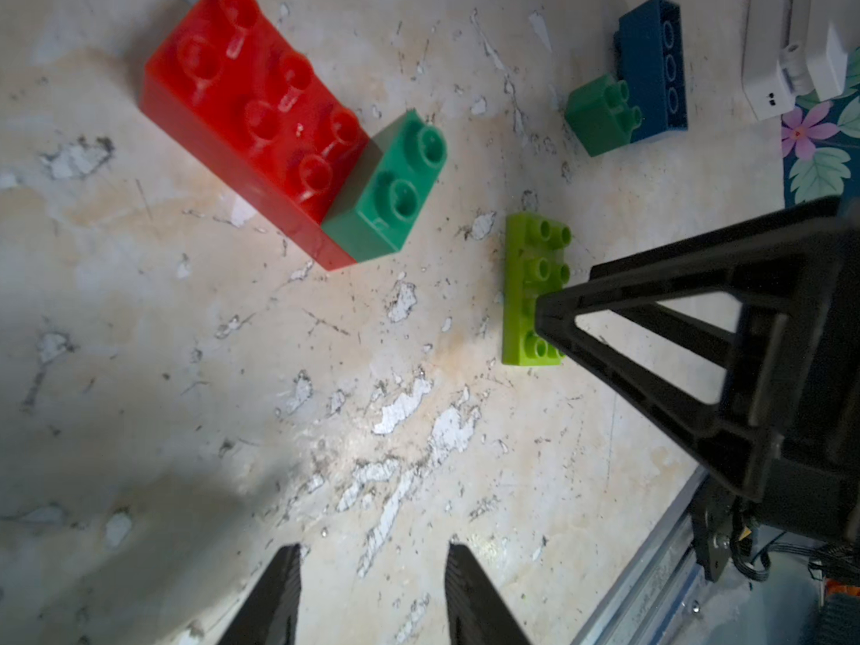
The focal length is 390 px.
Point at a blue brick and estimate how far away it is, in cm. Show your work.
Pixel: (652, 71)
Edges: (619, 71), (683, 66)
Span in pixels = √((683 − 619)² + (71 − 66)²) = 64 px
Physical span ≈ 3.9 cm
Depth = focal length × physical span ÷ span in pixels = 390 × 3.9 ÷ 64 = 23.8 cm
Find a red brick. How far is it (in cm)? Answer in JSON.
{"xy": [250, 112], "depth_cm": 9.2}
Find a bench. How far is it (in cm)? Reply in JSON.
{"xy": [81, 353], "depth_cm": 9.4}
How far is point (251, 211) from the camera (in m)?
0.12
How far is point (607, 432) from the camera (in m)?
0.24
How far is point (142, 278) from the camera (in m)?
0.10
